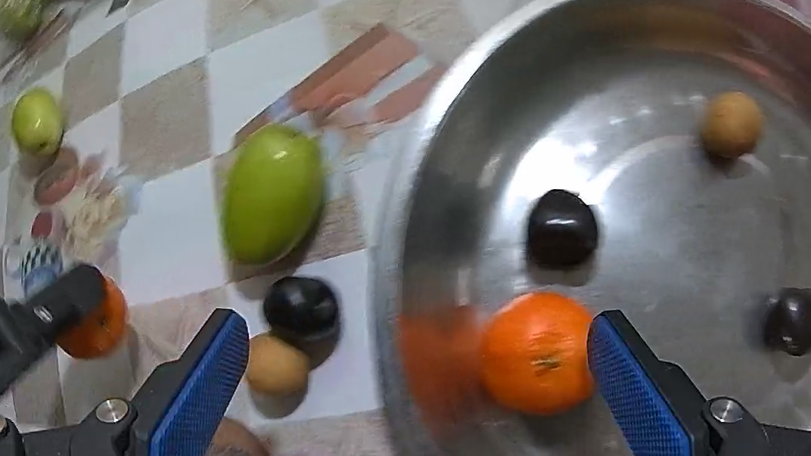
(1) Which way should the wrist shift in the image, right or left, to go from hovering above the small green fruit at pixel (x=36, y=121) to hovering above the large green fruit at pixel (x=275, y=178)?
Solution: right
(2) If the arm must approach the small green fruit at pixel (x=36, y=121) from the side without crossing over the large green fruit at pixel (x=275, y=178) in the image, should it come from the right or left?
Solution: left
